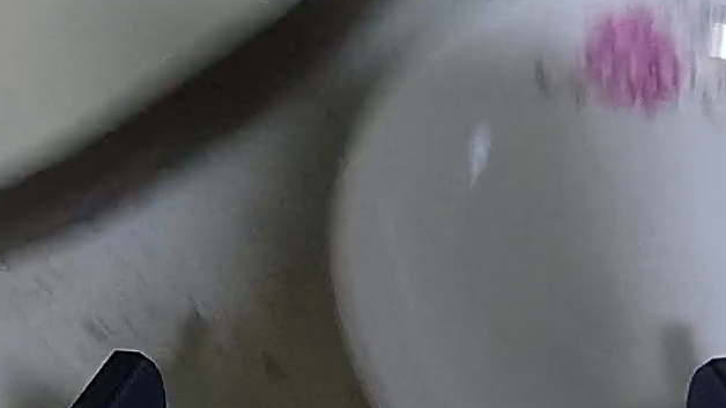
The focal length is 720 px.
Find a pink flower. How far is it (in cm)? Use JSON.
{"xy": [630, 58], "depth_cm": 17.3}
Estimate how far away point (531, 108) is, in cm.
16.9
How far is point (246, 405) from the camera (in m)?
0.123
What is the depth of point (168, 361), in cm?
12.8
